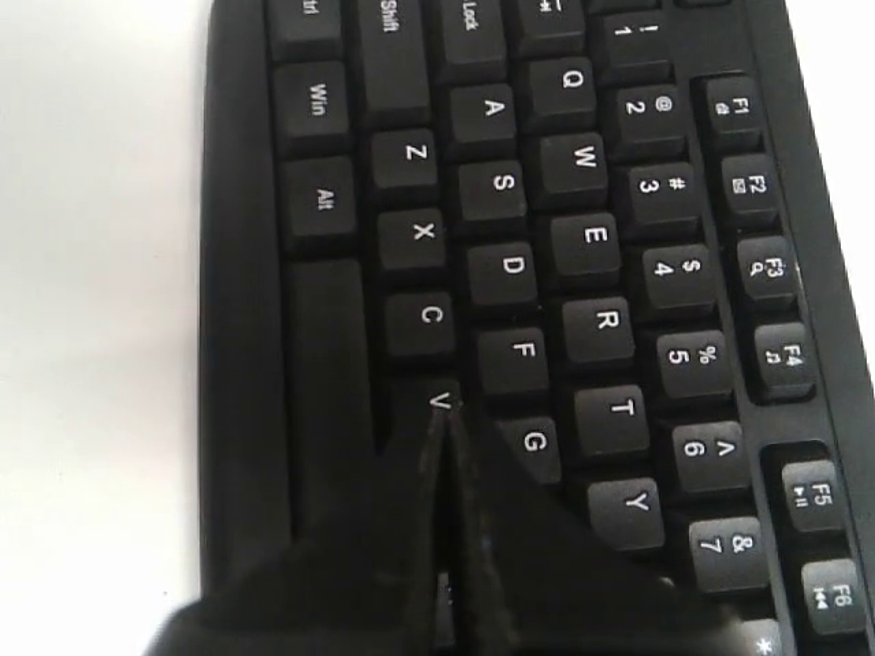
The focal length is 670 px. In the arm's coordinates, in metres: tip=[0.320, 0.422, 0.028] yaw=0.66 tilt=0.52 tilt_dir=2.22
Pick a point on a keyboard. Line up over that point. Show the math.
Keyboard: at (548, 212)
Where the gripper would land: (441, 479)
Gap right in the image ~ 0.023 m
Gap up in the image ~ 0.059 m
Image right, in the arm's axes = (cos(yaw), sin(yaw)) = (cos(0.66), sin(0.66)) = (0.790, 0.613)
Image up, in the arm's axes = (-sin(yaw), cos(yaw)) = (-0.613, 0.790)
Move = gap right * image right + gap up * image up = 0.023 * (0.790, 0.613) + 0.059 * (-0.613, 0.790) = (-0.018, 0.061) m
Target = tip + move = (0.320, 0.422) + (-0.018, 0.061) = (0.302, 0.483) m
Length of the move = sqrt((-0.018)**2 + 0.061**2) = 0.064 m
Lined up before moving (within 0.02 m)? 0.064 >= 0.02, so no
